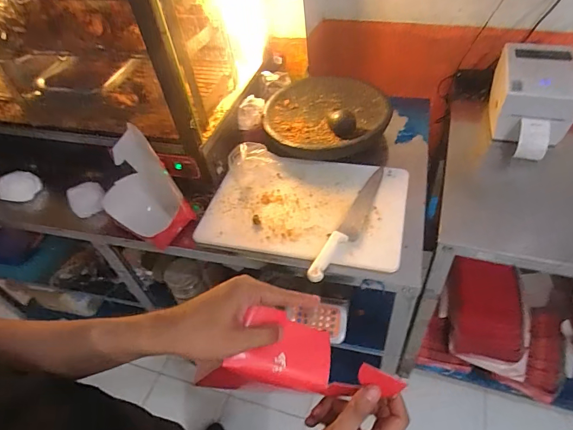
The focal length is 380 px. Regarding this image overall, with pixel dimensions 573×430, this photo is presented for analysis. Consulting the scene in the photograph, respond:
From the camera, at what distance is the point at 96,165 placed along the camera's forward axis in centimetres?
100.8

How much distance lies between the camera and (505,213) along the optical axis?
1.219 meters

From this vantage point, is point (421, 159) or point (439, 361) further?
point (439, 361)

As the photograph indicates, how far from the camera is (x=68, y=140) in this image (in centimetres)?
98.9

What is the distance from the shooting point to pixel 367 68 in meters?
1.199

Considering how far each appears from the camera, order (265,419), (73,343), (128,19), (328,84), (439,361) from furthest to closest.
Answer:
1. (265,419)
2. (439,361)
3. (328,84)
4. (128,19)
5. (73,343)

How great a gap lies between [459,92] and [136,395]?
1.452 metres

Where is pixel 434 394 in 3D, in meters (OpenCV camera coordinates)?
(0.527, 0.636, 1.329)

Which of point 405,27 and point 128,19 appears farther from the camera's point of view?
point 405,27

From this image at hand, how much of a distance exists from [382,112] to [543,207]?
63.7 centimetres

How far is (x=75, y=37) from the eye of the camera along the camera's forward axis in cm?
85.8

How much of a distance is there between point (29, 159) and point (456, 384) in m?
1.520

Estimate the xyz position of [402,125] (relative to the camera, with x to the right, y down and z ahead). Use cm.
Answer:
(31.0, -24.0, 100.7)

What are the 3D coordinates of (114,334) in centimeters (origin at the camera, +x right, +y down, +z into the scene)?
(-15.7, 10.9, 36.2)

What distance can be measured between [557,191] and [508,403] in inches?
29.15

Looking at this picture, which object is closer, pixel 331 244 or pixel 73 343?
pixel 73 343

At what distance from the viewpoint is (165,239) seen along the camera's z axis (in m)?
0.832

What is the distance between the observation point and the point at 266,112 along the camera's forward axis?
3.407 ft

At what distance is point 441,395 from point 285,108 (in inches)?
43.86

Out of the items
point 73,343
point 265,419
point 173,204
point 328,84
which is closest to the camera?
point 73,343

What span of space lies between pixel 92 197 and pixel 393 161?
746 millimetres

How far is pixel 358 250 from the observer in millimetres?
780

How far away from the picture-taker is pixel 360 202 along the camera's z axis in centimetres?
86.1
